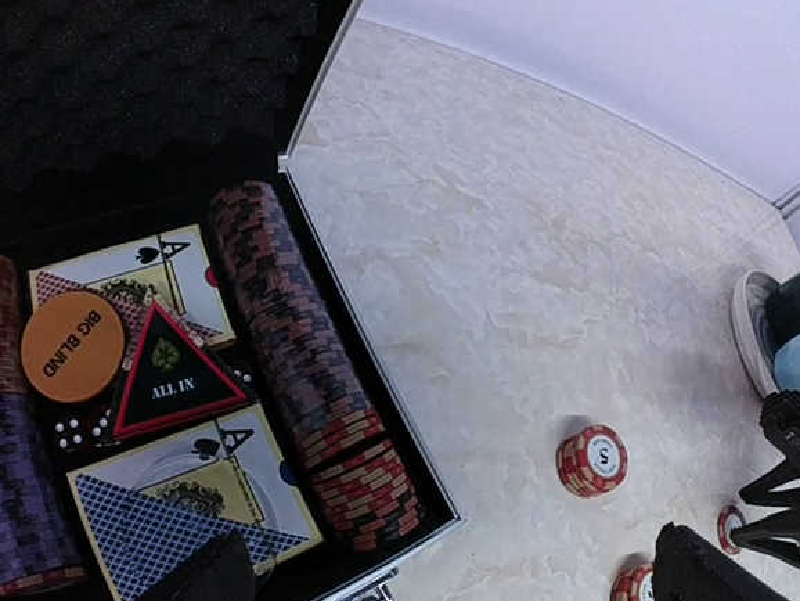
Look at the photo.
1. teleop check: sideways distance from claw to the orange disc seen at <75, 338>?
Roughly 15cm to the left.
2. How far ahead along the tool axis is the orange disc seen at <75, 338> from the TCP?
8cm along the approach axis.
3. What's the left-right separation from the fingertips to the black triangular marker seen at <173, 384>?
11cm to the left, approximately.
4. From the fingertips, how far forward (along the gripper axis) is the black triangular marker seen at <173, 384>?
Still 9cm.
